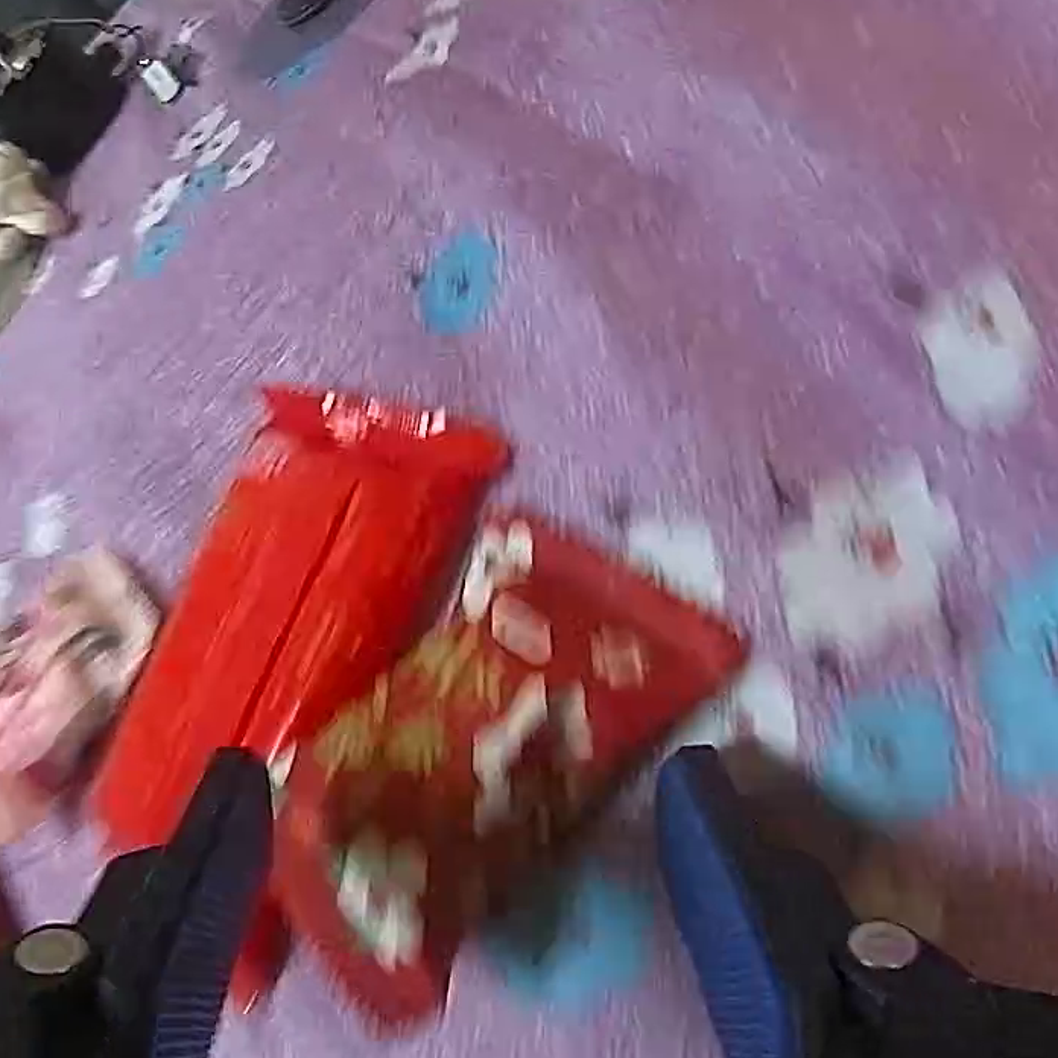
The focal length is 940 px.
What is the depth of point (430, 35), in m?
0.236
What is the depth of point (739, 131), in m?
0.152
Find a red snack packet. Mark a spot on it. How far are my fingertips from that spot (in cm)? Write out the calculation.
Where the fingertips would meet: at (467, 786), depth ≈ 12.9 cm
Red snack packet: at (447, 782), depth ≈ 12.6 cm
Forward = object depth - fingertip depth = 12.6 - 12.9 = -0.3 cm
Right of the fingertips ≈ -0.3 cm
Down from the fingertips ≈ -0.2 cm
Distance = sqrt(forward^2 + right^2 + down^2) = sqrt((-0.3)^2 + (-0.3)^2 + (-0.2)^2) = 0.5 cm
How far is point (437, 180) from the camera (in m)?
0.205
